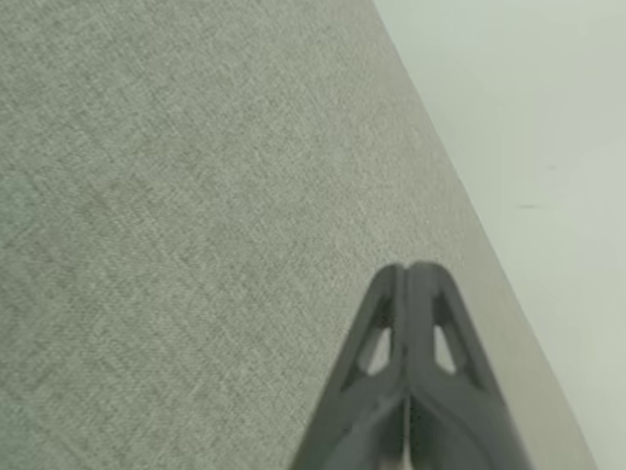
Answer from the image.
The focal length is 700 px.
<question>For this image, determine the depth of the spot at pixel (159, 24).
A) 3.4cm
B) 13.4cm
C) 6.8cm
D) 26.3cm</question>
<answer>D</answer>
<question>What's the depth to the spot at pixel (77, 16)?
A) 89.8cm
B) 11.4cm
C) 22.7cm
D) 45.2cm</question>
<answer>C</answer>
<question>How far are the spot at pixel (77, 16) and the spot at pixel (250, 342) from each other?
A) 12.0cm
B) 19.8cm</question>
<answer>A</answer>
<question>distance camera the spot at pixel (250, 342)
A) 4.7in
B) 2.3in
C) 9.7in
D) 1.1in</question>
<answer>C</answer>
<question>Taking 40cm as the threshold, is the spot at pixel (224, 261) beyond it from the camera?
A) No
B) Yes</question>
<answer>A</answer>
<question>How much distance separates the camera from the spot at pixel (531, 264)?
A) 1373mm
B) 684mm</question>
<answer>B</answer>
